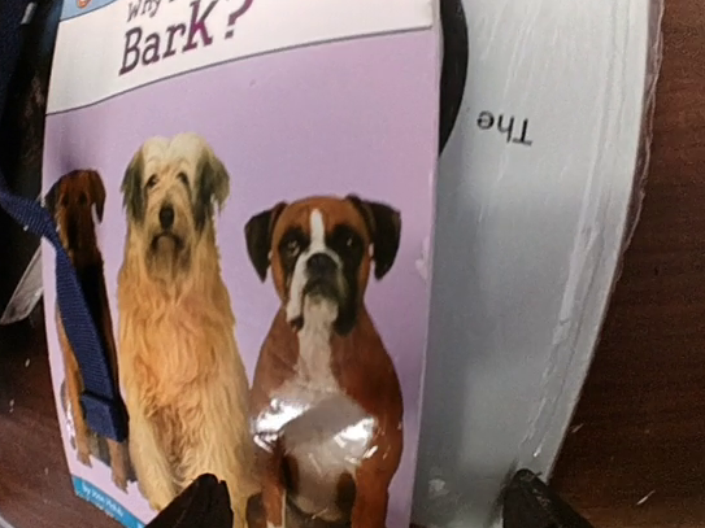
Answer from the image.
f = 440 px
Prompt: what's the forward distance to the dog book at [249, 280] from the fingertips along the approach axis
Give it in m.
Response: About 0.028 metres.

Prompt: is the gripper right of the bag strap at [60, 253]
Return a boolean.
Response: True

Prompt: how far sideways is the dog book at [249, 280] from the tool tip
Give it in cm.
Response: Left: 2.7 centimetres.

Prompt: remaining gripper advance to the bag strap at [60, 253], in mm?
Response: About 57 millimetres.

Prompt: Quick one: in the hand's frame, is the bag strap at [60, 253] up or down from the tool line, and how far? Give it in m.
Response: Up: 0.038 metres.

